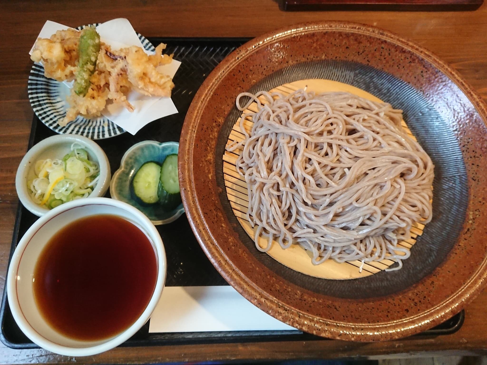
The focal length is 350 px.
Let's figure out how wide the small white bowl located at (28, 266) is. Roughly is fine. Write numbers in words.
eleven centimetres
Let's figure out how wide the turquoise glazed dish located at (132, 168) is. Roughly is fine. Write numbers in words.
eight centimetres
Let's figure out how wide the white napkin on tray located at (139, 101) is. Roughly is fine. Write numbers in words.
eleven centimetres
Let's figure out how wide the dark dipping sauce located at (95, 278) is. Roughly is fine. Write numbers in words.
ten centimetres
Let's figure out how wide the pile of soba noodles located at (333, 175) is. Roughly is fine. Write numbers in words.
eighteen centimetres
Let's figure out how wide the striped ceramic plate located at (58, 105) is. Roughly is fine. Write numbers in words.
eleven centimetres
